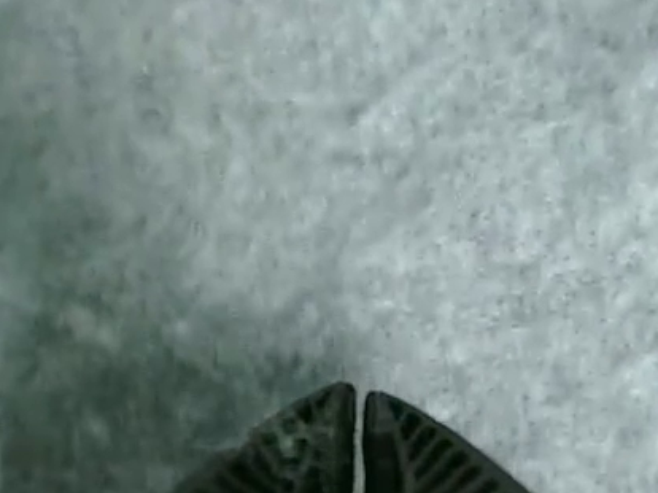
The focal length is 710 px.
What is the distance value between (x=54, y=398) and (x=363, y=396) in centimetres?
5.9

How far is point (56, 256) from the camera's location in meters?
0.148

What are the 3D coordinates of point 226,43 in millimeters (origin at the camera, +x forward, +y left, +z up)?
(152, 21, 41)

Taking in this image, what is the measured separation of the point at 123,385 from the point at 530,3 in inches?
4.36

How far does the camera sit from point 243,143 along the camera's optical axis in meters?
0.147

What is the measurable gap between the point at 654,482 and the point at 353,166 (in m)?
0.083

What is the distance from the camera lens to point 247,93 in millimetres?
150

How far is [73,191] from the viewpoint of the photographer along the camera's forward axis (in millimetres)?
150

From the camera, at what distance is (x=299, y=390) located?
0.451 ft

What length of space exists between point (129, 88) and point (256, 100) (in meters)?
0.026

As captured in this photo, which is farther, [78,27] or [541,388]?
[78,27]

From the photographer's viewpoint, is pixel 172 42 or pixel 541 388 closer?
pixel 541 388

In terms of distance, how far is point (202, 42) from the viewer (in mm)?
153

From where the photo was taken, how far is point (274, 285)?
141 mm

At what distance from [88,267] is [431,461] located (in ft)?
0.261

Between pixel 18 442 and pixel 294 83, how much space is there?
0.087 meters

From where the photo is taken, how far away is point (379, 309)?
138mm

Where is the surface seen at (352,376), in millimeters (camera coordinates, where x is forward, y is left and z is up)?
(136, -4, -25)

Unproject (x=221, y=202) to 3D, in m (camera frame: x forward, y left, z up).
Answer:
(0.146, 0.021, 0.009)

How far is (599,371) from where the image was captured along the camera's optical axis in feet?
0.429

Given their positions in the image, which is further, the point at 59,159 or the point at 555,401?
the point at 59,159
